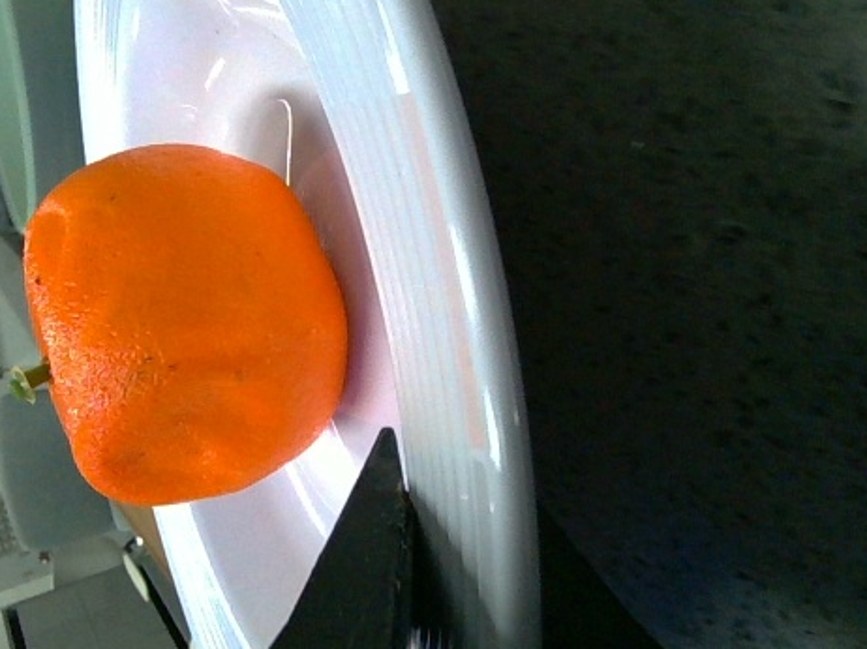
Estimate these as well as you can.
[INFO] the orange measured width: 5.6 centimeters
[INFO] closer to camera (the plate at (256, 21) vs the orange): the orange
